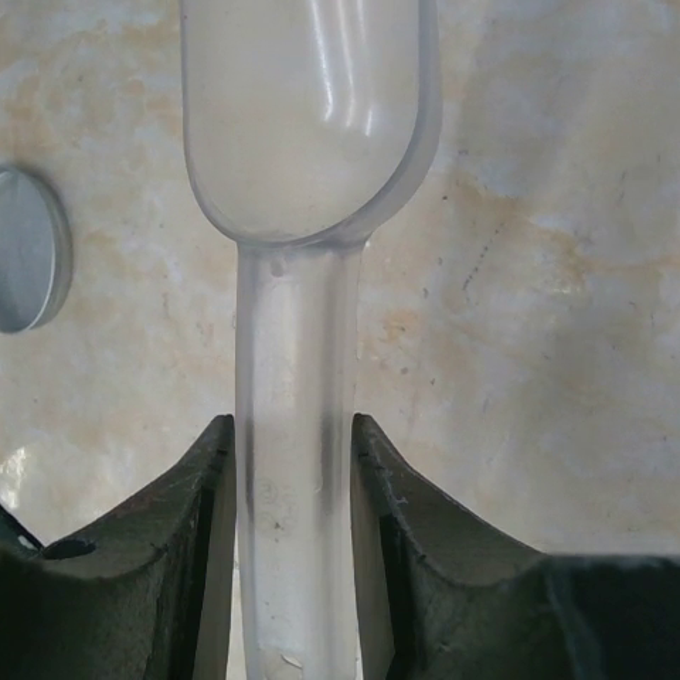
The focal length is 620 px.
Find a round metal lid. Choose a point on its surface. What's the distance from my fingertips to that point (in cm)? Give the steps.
Where the fingertips would meet: at (298, 428), depth ≈ 14.9 cm
Round metal lid: at (12, 227), depth ≈ 32.3 cm
Ahead = object depth - fingertip depth = 32.3 - 14.9 = 17.4 cm
Right of the fingertips ≈ -15.7 cm
Down from the fingertips ≈ -8.2 cm
Total distance = sqrt(ahead^2 + right^2 + down^2) = sqrt(17.4^2 + (-15.7)^2 + (-8.2)^2) = 24.8 cm
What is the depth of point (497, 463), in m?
0.20
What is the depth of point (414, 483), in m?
0.10
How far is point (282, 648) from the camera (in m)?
0.13
